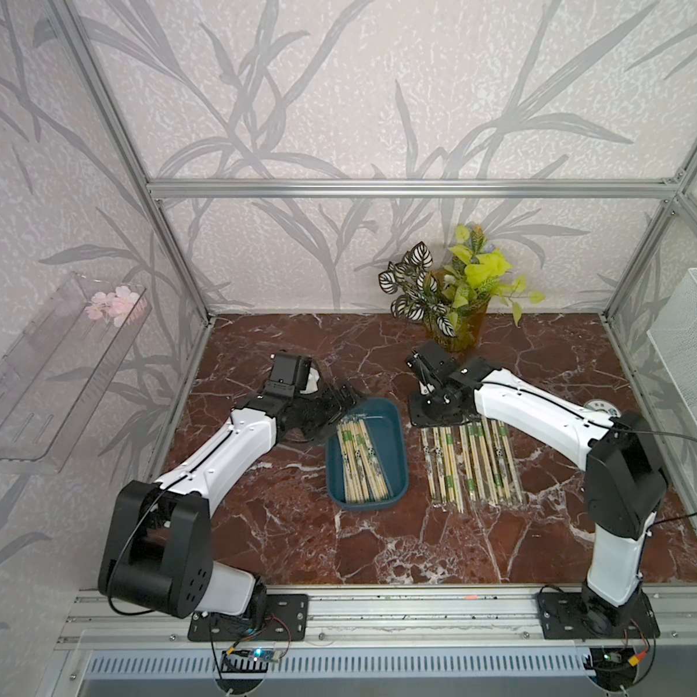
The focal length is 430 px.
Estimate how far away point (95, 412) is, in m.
0.653
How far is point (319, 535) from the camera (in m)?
0.843
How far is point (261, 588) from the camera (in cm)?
67.8
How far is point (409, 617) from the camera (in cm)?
76.2
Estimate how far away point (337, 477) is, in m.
0.914
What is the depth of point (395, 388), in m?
1.067
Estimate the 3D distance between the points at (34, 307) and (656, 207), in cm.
127.9
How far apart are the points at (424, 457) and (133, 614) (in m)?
0.606
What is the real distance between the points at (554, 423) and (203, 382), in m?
0.874
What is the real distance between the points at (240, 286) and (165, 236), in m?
0.229
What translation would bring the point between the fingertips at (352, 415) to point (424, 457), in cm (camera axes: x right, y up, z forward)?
15.3, -10.4, 7.0
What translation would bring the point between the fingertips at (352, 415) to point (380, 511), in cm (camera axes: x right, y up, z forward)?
5.7, -19.8, 0.2
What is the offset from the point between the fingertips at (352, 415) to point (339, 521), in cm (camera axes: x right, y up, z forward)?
-2.5, -21.2, -1.2
